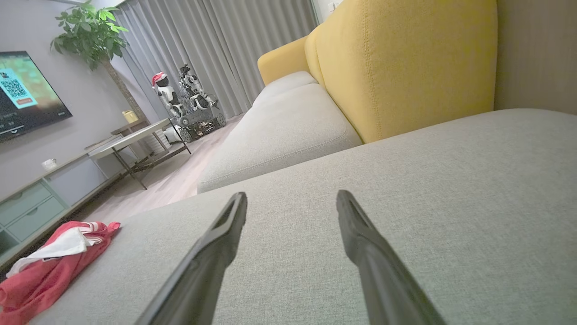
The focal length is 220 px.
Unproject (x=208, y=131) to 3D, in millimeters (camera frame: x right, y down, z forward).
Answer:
(-1206, -749, 3343)

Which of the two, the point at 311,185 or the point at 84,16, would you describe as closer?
the point at 311,185

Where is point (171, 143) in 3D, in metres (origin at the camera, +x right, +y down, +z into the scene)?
(-1.902, -0.602, 3.593)

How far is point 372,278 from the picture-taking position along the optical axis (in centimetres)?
7.0

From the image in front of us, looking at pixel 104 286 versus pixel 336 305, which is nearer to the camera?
pixel 336 305

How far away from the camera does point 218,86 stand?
364.7 centimetres

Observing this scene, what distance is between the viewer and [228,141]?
3.149ft

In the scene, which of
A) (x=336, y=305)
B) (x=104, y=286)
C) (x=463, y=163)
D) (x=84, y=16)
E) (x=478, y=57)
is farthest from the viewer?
(x=84, y=16)

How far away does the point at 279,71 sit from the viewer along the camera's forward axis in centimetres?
275.2

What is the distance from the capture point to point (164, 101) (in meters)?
3.46

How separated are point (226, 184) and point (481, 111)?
0.72 m

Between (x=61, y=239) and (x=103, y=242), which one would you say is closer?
(x=61, y=239)

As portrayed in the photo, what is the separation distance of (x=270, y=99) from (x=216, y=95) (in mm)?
2713

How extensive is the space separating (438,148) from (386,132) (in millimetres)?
241

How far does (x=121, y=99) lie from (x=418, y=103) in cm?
395.6

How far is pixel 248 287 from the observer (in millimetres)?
249

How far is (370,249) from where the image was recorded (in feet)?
0.25

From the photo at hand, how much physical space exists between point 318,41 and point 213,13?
2896mm

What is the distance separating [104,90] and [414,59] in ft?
12.60

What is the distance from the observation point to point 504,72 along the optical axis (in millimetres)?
478

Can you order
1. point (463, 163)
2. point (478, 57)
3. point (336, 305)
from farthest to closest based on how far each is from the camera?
point (478, 57) → point (463, 163) → point (336, 305)

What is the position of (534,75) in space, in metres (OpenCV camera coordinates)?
(0.497, -0.213, 0.419)

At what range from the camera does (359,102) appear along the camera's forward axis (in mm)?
607
